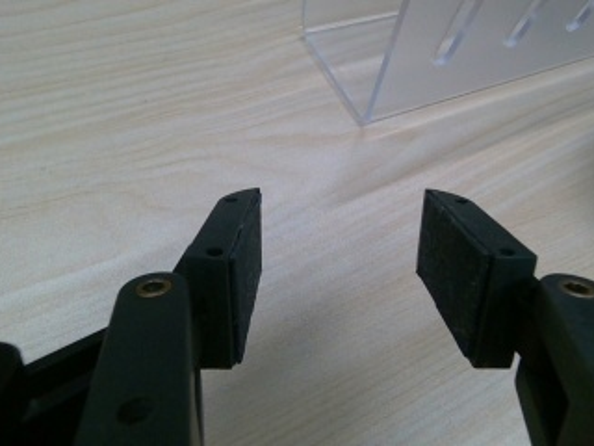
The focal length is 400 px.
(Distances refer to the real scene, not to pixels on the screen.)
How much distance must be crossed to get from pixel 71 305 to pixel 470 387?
131mm

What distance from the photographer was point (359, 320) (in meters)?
0.14

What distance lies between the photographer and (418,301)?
142mm

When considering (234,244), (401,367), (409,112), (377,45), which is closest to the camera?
(234,244)

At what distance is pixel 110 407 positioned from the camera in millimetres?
49

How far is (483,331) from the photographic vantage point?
0.08m

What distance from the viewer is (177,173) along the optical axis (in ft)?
0.52

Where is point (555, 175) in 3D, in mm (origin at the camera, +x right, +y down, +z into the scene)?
(119, -22, 178)

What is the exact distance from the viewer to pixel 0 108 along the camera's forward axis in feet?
0.54

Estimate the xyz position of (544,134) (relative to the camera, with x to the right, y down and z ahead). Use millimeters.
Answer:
(121, -43, 190)

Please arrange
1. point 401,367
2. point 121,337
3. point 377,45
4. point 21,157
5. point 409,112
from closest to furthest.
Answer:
1. point 121,337
2. point 401,367
3. point 21,157
4. point 409,112
5. point 377,45

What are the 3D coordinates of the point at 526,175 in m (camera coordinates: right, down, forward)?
(0.103, -0.021, 0.176)

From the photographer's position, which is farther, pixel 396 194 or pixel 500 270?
pixel 396 194

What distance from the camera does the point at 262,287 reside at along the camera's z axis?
0.14 meters

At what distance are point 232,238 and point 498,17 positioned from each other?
0.14 meters

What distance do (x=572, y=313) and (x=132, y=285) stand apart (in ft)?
0.24

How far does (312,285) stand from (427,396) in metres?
0.05

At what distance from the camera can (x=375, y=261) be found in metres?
0.15

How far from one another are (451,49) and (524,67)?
66 millimetres

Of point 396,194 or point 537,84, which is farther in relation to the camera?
point 537,84

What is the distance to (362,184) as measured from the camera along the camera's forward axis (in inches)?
6.49

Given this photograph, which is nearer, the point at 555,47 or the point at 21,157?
the point at 21,157

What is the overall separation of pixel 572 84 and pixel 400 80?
121 mm
